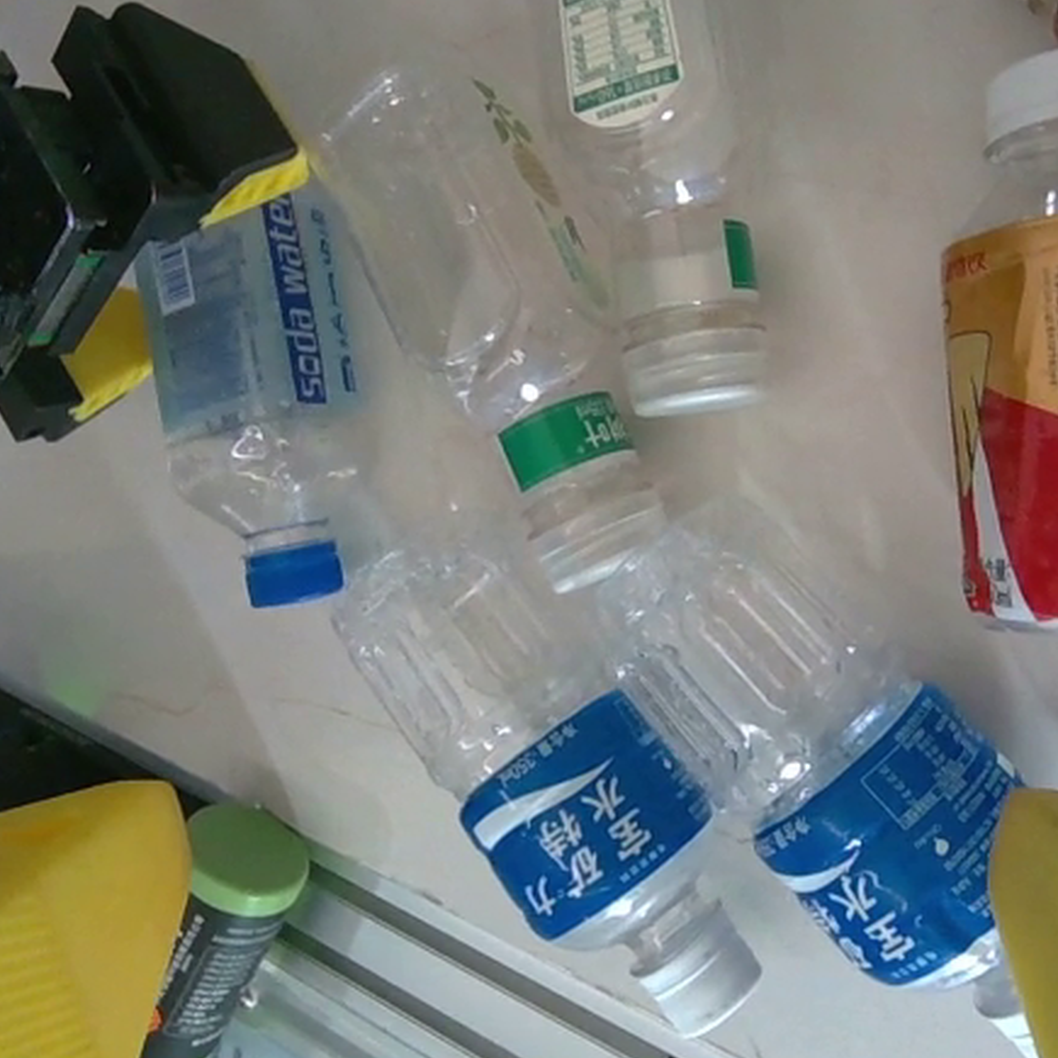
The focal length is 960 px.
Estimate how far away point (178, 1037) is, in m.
0.342
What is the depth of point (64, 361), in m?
0.314
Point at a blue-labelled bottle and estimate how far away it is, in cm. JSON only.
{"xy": [244, 297], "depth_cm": 30.1}
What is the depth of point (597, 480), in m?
0.269
